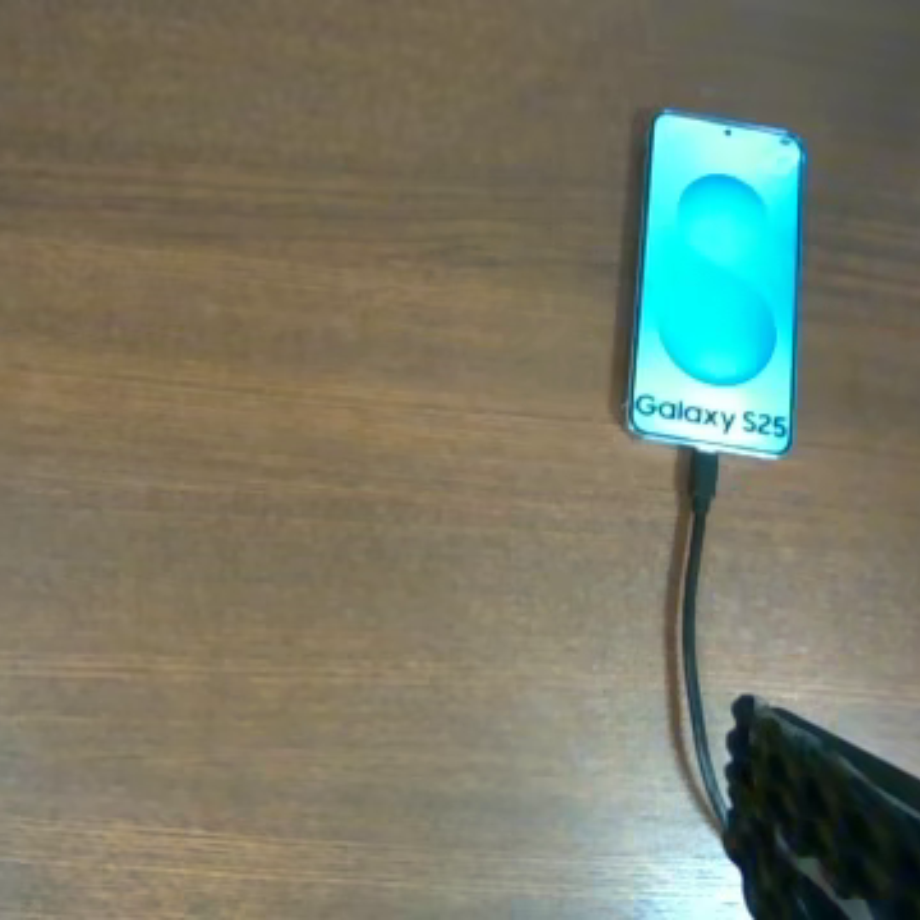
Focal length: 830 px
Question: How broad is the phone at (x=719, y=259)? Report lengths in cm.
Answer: 6.8 centimetres

